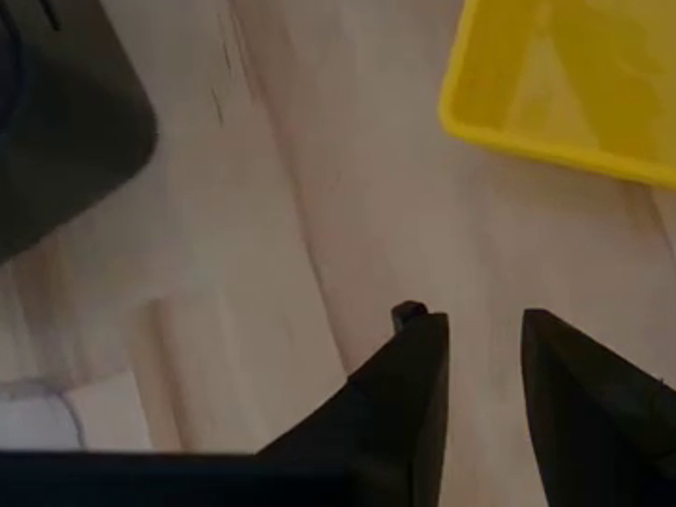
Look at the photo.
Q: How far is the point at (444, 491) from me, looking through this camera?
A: approx. 237 mm
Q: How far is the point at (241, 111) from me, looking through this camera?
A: approx. 278 mm
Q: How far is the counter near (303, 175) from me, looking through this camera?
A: approx. 267 mm
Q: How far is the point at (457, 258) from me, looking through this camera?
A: approx. 242 mm
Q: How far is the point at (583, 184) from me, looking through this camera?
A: approx. 228 mm
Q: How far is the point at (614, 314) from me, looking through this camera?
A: approx. 221 mm
